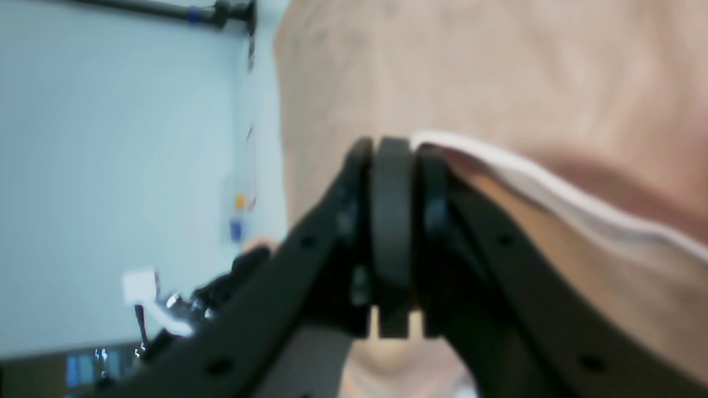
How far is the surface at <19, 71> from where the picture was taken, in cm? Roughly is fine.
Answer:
100cm.
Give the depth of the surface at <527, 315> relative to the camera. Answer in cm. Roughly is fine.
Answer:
6cm.
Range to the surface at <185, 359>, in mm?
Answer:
63mm.
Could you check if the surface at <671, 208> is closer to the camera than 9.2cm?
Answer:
No.
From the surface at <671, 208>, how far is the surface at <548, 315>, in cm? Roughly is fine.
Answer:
11cm.
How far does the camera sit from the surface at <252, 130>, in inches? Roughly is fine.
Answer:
38in.
